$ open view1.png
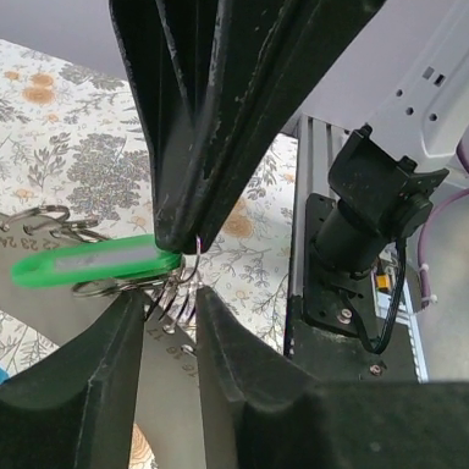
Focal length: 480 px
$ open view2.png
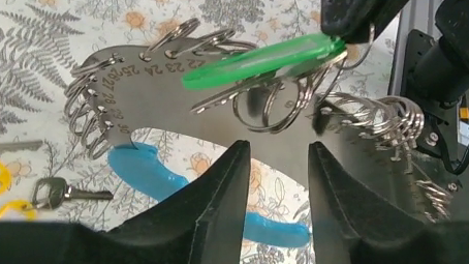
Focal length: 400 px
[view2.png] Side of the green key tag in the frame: right.
